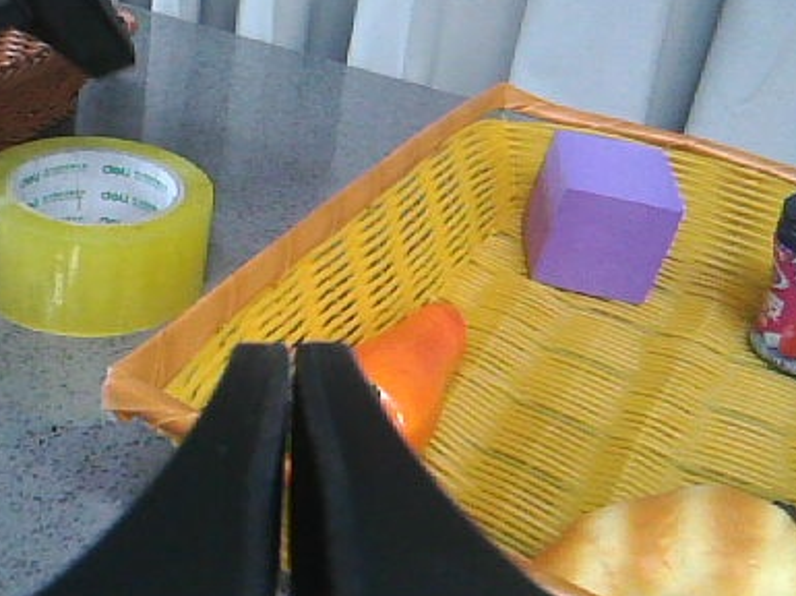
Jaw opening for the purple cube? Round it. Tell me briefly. Roughly 8 centimeters.
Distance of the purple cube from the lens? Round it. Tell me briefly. Looks like 49 centimeters.
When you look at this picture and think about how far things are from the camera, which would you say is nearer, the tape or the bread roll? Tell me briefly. The bread roll, I think.
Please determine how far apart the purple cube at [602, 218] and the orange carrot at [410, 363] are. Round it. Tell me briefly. It's about 16 centimeters.
